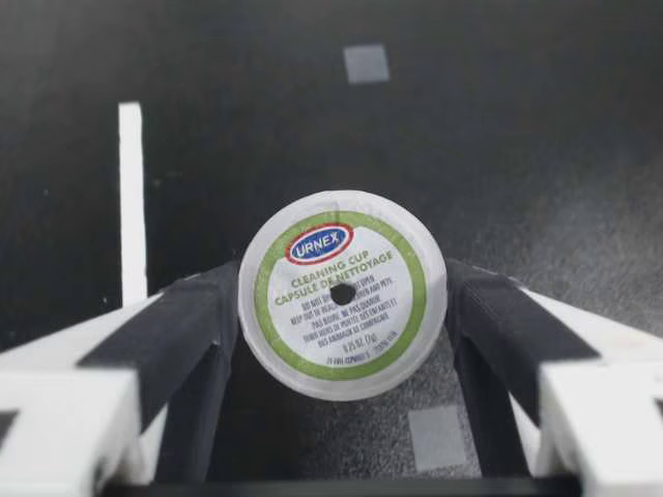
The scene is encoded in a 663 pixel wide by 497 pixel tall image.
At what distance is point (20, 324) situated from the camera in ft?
0.794

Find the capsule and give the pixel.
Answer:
[342, 294]

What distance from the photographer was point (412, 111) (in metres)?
0.280

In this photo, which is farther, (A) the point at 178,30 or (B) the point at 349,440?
(A) the point at 178,30

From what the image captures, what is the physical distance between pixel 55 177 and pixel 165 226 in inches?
1.95

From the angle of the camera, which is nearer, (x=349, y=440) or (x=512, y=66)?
(x=349, y=440)

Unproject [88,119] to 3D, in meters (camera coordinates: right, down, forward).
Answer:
(-0.109, -0.052, 0.272)

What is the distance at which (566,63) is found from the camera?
29.2 cm

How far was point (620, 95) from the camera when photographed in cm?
28.7

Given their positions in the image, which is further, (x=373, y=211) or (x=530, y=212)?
(x=530, y=212)

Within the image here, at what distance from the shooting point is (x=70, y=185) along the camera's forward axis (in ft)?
0.858

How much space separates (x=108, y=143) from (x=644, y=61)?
0.234 meters

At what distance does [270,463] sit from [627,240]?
0.534 feet

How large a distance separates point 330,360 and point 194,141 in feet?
0.569

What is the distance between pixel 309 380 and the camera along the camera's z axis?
0.120m

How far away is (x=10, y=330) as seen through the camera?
0.241 metres

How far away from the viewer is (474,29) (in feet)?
0.969

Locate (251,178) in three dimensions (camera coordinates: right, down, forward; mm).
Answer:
(-41, -27, 266)
